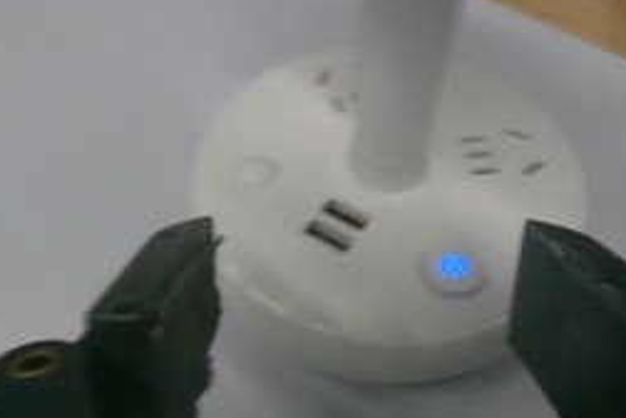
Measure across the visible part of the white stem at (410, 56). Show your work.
Real span ≈ 2.1 cm
Endpoints: (359, 44), (446, 65)
Apparent span = √((446 - 359)² + (65 - 44)²) = 89 px
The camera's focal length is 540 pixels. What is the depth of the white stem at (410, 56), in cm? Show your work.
Distance = focal length × real span / apparent span = 540 × 2.1 / 89 = 12.7 cm
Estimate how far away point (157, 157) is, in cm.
20.2
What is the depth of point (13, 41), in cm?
24.3
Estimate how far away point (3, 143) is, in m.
0.21
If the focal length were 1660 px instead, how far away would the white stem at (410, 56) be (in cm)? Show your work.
Distance = focal length × real span / apparent span = 1660 × 2.1 / 89 = 39.2 cm
